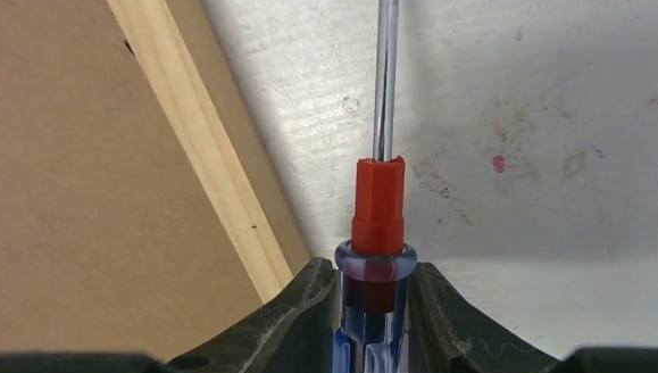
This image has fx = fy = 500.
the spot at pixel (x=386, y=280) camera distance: 5.0 in
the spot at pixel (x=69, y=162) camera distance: 6.9 in
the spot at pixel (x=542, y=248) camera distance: 5.7 in
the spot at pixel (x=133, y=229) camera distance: 7.2 in
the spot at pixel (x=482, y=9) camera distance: 4.6 in
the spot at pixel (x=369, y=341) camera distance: 5.0 in
